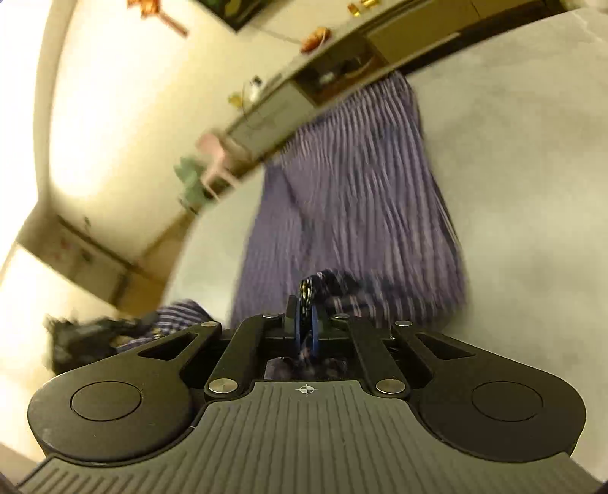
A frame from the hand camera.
Question: I need to know: is the spot at 520,313 over 0.088 meters from the camera?
Answer: yes

Question: Is it the spot at 353,17 or the spot at 213,155 that's farther from the camera?
Answer: the spot at 213,155

Question: I need the actual distance from the spot at 353,17 to the spot at 520,313, not the on-screen one. (Unit: metres)
Answer: 1.71 meters

Question: Determine whether the spot at 133,196 is positioned farther from the camera than the spot at 283,27.
Answer: yes

Question: Which one's nearer, the spot at 538,311 or the spot at 154,48?
Answer: the spot at 538,311

Question: Estimate the real-world distance between the spot at 538,311 and the spot at 213,155. (Unit: metres)
Answer: 2.45 meters

Question: In the actual world, the spot at 283,27 is how far from the spot at 154,48, in metres?
Answer: 0.97 meters

